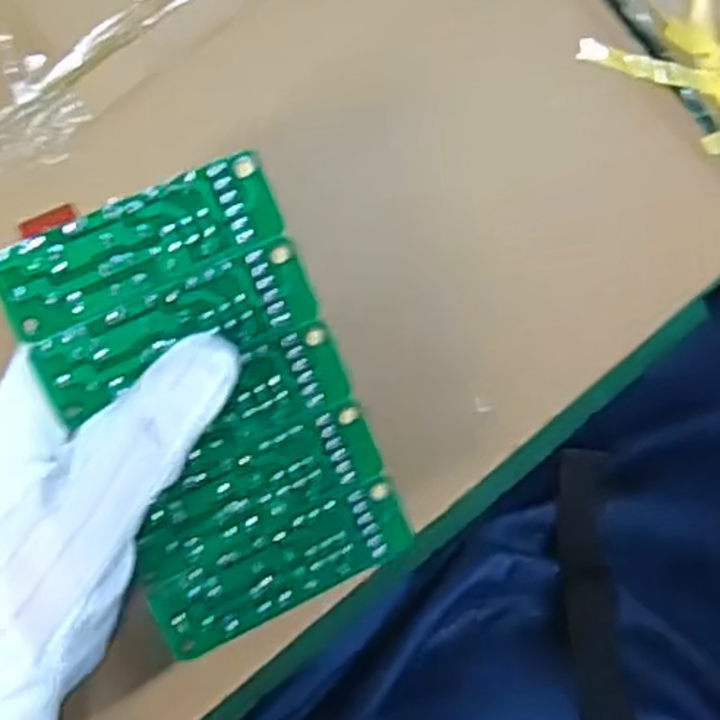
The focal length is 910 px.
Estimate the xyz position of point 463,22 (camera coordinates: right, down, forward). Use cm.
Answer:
(3.8, -12.6, 33.0)

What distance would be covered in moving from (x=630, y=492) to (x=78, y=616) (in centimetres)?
32.4

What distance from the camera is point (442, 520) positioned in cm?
32.9

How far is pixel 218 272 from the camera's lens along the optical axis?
0.251m

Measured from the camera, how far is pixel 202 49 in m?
0.320

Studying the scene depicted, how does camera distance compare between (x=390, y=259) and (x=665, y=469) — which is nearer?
(x=390, y=259)

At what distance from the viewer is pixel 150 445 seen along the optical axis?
0.234m

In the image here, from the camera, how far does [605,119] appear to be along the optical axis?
339 mm

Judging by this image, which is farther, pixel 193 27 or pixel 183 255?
pixel 193 27

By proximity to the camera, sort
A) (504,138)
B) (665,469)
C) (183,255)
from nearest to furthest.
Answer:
(183,255), (504,138), (665,469)

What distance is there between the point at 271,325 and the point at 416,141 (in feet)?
0.379

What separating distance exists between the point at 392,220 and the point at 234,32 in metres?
0.090

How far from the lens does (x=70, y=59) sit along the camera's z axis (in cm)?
30.9

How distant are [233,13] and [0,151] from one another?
9.6 cm

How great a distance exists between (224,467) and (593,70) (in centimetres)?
20.2

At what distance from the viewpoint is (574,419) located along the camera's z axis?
1.121ft

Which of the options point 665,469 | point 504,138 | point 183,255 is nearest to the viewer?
point 183,255

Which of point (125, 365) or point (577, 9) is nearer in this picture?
point (125, 365)

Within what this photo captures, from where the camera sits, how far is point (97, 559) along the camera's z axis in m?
0.231

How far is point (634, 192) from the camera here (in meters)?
0.342

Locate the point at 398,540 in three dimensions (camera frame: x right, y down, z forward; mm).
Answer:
(12, 55, 283)

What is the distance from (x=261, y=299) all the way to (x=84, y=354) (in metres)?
0.050

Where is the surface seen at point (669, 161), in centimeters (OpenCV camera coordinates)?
(11.8, -7.6, 34.2)
